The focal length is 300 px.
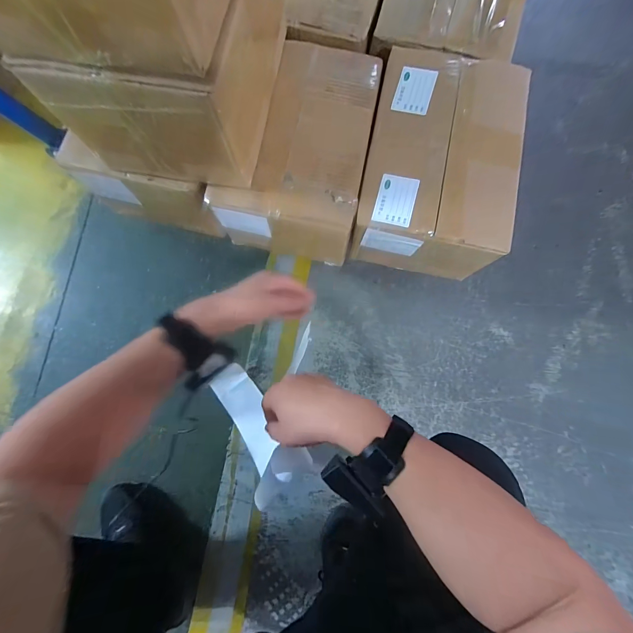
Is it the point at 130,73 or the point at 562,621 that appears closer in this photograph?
the point at 562,621

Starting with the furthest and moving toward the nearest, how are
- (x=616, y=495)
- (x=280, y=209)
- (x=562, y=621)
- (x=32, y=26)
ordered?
(x=616, y=495)
(x=280, y=209)
(x=32, y=26)
(x=562, y=621)

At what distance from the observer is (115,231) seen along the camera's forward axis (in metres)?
0.70

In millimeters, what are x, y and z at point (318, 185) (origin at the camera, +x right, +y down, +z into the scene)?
(3, -178, 412)

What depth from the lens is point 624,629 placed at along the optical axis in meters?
0.21

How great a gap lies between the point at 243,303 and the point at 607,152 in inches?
36.60

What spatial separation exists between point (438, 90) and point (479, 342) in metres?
0.50

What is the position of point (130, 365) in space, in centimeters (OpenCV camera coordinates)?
(-19.6, 5.2, 32.0)

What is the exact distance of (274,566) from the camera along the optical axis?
2.054ft

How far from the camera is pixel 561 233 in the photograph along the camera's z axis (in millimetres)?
727

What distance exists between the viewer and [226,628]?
1.974ft

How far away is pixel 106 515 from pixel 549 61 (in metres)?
1.44

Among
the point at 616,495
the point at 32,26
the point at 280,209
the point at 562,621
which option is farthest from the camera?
the point at 616,495

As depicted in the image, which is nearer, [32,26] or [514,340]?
[32,26]

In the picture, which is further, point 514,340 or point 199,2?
point 514,340

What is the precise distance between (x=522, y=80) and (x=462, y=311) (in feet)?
1.39

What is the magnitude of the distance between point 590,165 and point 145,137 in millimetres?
952

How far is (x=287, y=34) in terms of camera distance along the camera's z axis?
1.496 feet

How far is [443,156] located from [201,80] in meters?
0.31

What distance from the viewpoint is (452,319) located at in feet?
2.28

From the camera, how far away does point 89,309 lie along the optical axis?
698 mm

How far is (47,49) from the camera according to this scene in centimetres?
25.7

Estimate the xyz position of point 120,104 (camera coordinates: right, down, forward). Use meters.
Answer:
(-0.191, -0.207, 0.295)
